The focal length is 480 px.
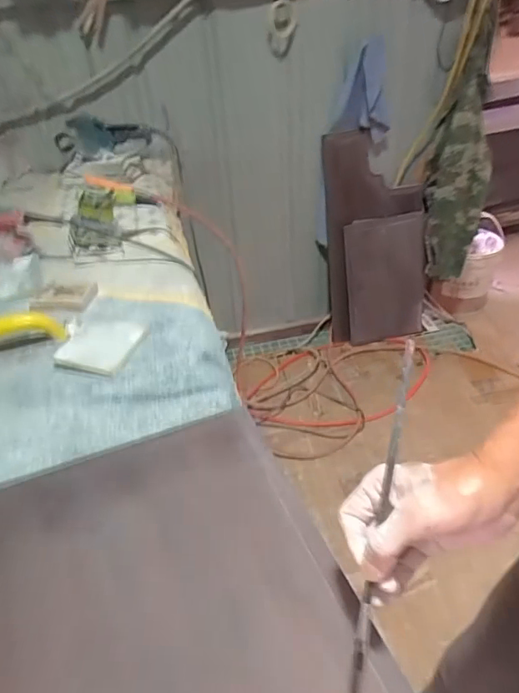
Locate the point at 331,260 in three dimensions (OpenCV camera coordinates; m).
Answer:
(0.280, -0.332, 1.871)

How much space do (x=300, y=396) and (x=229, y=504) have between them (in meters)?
1.270

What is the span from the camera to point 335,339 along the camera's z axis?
6.843ft

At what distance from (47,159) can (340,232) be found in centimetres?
102.3

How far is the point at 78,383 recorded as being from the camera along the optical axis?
69.6cm

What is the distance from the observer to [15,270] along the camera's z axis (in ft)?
3.074

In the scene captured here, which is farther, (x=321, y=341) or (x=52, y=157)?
(x=321, y=341)

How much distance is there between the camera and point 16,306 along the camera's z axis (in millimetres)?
887

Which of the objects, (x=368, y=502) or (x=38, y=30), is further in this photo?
(x=38, y=30)

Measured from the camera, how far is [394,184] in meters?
1.749

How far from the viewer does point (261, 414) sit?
168.4 centimetres

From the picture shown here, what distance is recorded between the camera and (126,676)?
37.5 cm

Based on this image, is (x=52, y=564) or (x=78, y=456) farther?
(x=78, y=456)

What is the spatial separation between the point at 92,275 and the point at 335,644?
0.830m

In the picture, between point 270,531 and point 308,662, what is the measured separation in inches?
4.65

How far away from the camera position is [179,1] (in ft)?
4.568

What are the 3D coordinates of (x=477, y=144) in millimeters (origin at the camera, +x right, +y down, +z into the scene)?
(739, -682, 1630)

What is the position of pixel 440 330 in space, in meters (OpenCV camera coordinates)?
(0.775, -0.069, 2.057)

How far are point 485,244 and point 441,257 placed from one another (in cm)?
57.5

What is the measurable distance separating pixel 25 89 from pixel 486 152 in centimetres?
147.9

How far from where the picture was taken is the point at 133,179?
1407mm

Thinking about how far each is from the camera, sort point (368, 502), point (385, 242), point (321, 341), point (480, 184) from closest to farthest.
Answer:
point (368, 502), point (480, 184), point (385, 242), point (321, 341)

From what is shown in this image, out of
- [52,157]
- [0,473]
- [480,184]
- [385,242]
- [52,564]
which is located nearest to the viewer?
[52,564]
